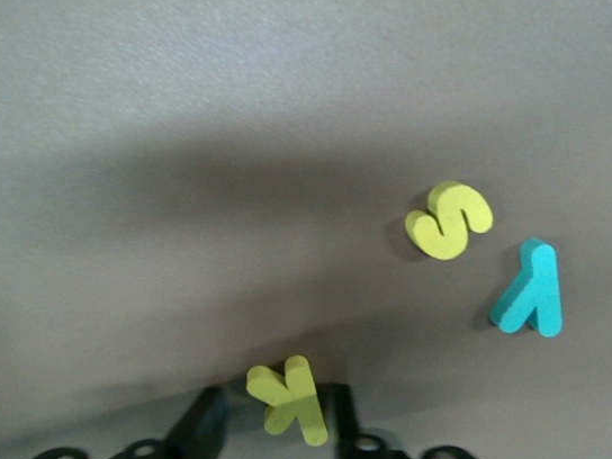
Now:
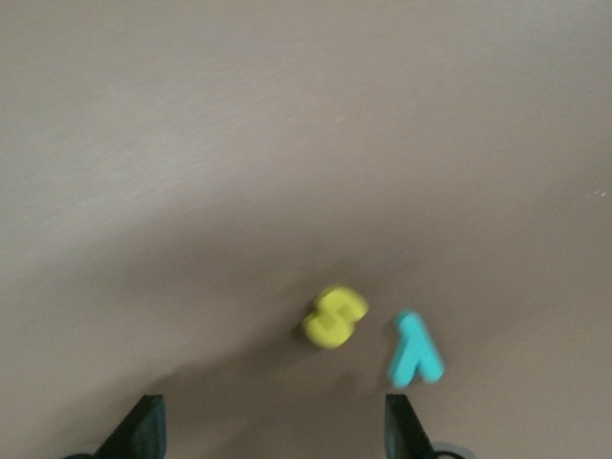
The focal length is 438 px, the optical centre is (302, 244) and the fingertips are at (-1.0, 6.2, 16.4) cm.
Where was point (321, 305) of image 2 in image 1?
[437, 201]
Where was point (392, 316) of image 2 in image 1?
[519, 240]
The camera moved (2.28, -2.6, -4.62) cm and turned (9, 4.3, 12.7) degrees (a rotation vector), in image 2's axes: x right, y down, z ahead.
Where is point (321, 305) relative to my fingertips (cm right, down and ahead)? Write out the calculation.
In image 1: (437, 201)
Lens distortion: small
Without the rotation = (437, 201) rotated by (-9, -4.3, -12.7) degrees = (396, 245)
Disparity in x = 396 - 321 = 75 px
Pixels from centre = 396 - 302 = 94 px
Depth = (focal length * move right - pixels from centre * move ahead) / disparity = (438 * 2.28 - 94 * (-4.62)) / 75 = (998.64 - (-434.28)) / 75 = 1432.92 / 75 = 19.1 cm
Right of the camera = (x - centre x) * depth / focal length = (321 - 302) * 19.1 / 438 = 0.8 cm
Down from the camera = (y - centre y) * depth / focal length = (305 - 244) * 19.1 / 438 = 2.7 cm
From the fingertips = (right, down, depth) - fingertips = (0.8, 2.7, 19.1) - (-1.0, 6.2, 16.4) = (1.8, -3.5, 2.7) cm
Between the fingers? no
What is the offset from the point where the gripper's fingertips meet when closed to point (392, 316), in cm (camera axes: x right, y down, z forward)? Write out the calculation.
In image 1: (519, 240)
Lens distortion: small
Without the rotation = (519, 240) rotated by (-9, -4.3, -12.7) degrees = (482, 265)
Disparity in x = 482 - 392 = 90 px
Pixels from centre = 482 - 302 = 180 px
Depth = (focal length * move right - pixels from centre * move ahead) / disparity = (438 * 2.28 - 180 * (-4.62)) / 90 = (998.64 - (-831.6)) / 90 = 1830.24 / 90 = 20.3 cm
Right of the camera = (x - centre x) * depth / focal length = (392 - 302) * 20.3 / 438 = 4.2 cm
Down from the camera = (y - centre y) * depth / focal length = (316 - 244) * 20.3 / 438 = 3.3 cm
From the fingertips = (right, down, depth) - fingertips = (4.2, 3.3, 20.3) - (-1.0, 6.2, 16.4) = (5.2, -2.9, 3.9) cm
Between the fingers? no
